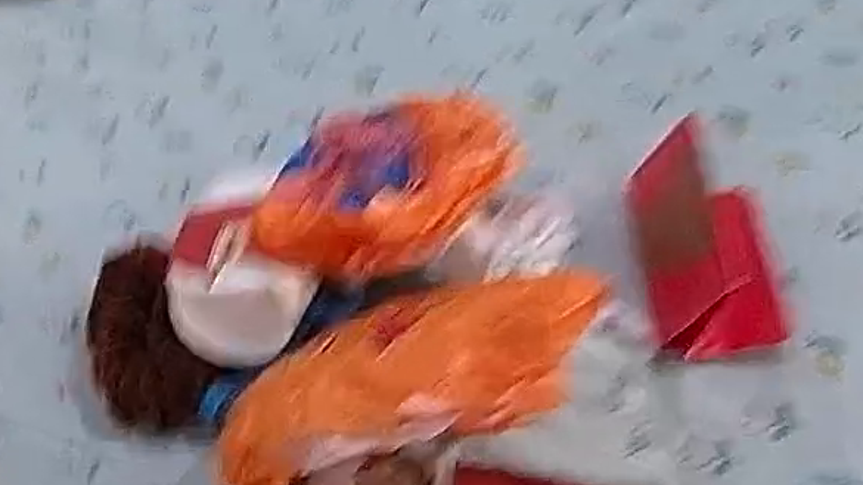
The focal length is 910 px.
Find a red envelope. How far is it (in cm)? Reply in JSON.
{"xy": [702, 255], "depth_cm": 34.2}
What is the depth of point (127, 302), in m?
0.364
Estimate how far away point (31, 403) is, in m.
0.356
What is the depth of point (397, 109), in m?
0.377
